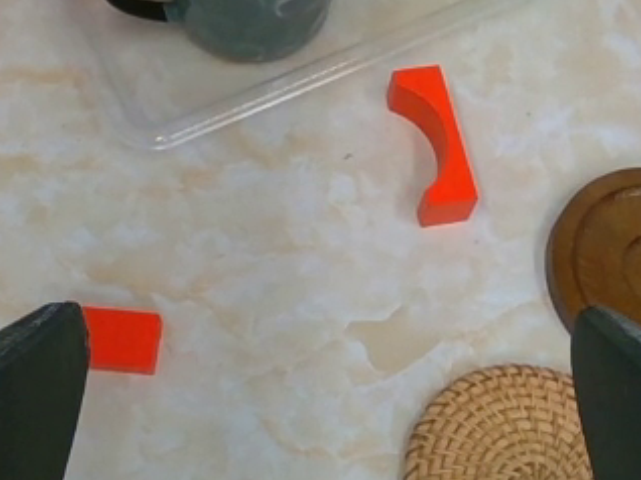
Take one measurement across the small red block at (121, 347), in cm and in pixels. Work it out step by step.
Physical size ≈ 2.8 cm
Edges: (120, 371), (124, 307)
Size in pixels = √((124 - 120)² + (371 - 307)²) = 64 px
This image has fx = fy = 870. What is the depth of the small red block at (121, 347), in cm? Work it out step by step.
Distance = focal length · physical size / size in pixels = 870 · 2.8 / 64 = 38.1 cm
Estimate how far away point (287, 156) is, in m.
0.436
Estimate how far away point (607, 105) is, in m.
0.460
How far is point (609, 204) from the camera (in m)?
0.426
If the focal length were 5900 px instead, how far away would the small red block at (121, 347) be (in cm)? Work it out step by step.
Distance = focal length · physical size / size in pixels = 5900 · 2.8 / 64 = 258.1 cm
